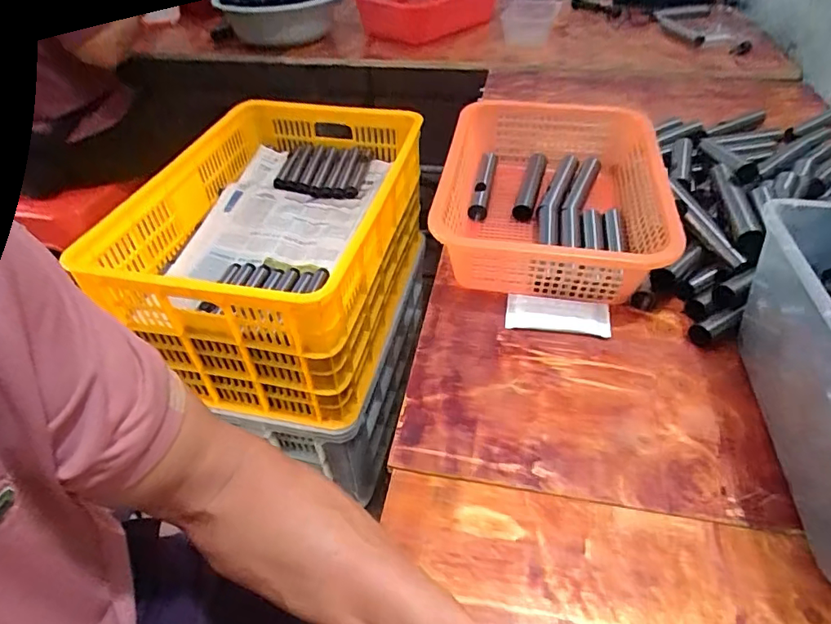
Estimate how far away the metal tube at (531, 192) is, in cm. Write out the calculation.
Edge pixels: (539, 153), (520, 222)
Actual size ≈ 10.0 cm
Size in the image = √((539 − 520)² + (222 − 153)²) = 72 px
Focal length ≈ 500 px
Distance = focal length × actual size / size in the image = 500 × 10.0 / 72 = 69.4 cm
